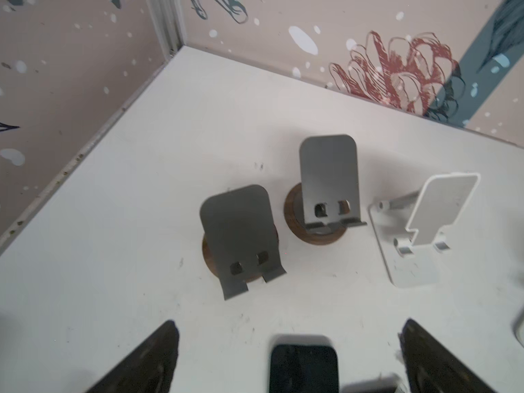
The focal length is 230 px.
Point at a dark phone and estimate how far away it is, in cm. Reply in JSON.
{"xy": [304, 377], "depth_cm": 23.5}
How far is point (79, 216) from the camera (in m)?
0.283
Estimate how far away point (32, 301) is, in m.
0.237
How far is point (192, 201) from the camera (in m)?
0.311
